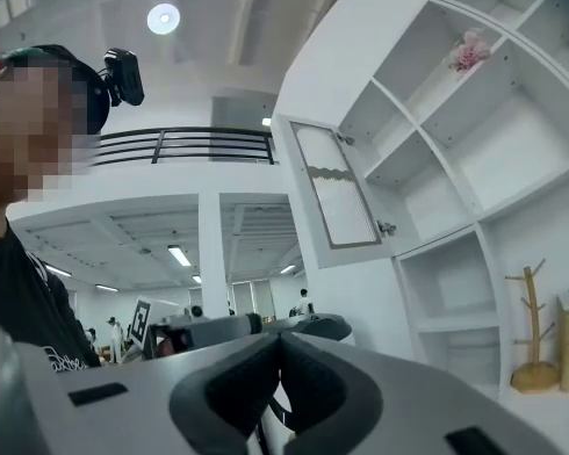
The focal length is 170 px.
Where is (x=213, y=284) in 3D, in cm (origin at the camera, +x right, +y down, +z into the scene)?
(-59.2, 46.7, 132.7)

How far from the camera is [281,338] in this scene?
9.2cm

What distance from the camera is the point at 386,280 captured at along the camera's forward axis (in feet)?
2.68

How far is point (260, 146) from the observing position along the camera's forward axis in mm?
2610

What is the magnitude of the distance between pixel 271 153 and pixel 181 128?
141.7cm

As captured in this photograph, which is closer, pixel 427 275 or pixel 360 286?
pixel 427 275

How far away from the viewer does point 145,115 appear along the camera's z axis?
246.2 centimetres

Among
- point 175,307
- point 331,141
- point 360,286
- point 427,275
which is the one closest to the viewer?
point 175,307

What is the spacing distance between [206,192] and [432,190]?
1.81 meters

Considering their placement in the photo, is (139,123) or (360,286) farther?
(139,123)

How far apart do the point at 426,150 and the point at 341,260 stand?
1.695 ft

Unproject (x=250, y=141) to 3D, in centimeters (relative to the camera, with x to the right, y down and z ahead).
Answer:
(-51.4, -133.4, 255.4)

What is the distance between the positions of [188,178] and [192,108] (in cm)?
221.9

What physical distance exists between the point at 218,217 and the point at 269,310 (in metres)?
4.92

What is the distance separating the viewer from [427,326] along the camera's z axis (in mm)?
394

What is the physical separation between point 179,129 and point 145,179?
1153mm

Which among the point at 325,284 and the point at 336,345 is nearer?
the point at 336,345

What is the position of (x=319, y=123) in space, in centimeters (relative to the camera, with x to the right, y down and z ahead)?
(16.1, -47.7, 74.5)

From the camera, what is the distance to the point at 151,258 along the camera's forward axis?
3240 mm

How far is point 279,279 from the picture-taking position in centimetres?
588.6

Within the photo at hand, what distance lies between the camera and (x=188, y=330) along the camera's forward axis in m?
0.15

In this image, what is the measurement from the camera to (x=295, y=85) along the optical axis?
1.70 meters

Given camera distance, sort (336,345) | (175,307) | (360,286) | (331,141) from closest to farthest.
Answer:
(336,345), (175,307), (331,141), (360,286)
